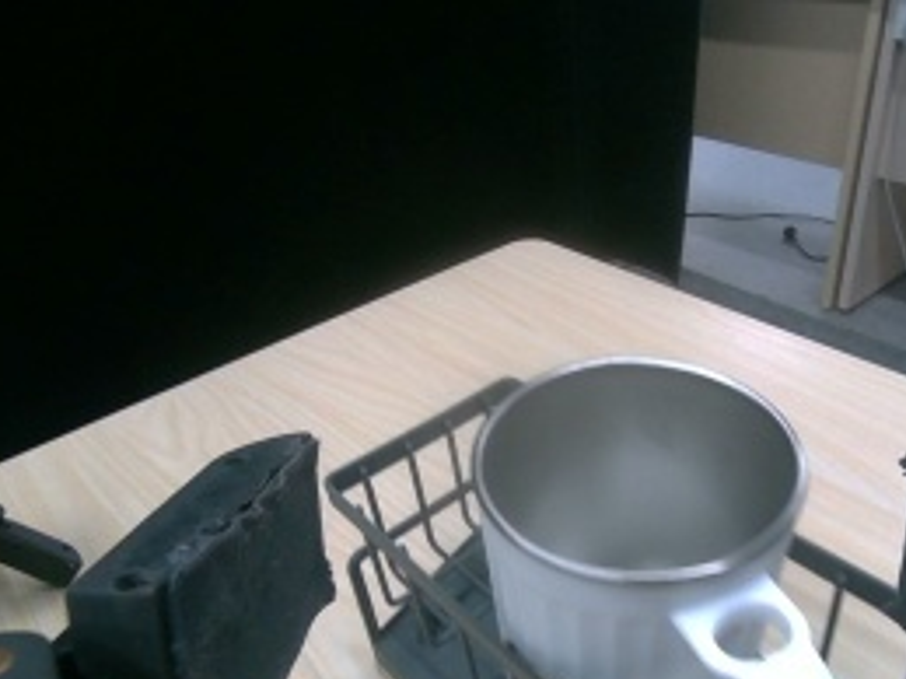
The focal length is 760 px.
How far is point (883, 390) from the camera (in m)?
0.467
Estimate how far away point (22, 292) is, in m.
0.692
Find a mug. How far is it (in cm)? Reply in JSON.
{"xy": [638, 456], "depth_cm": 24.8}
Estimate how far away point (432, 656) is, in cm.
31.3
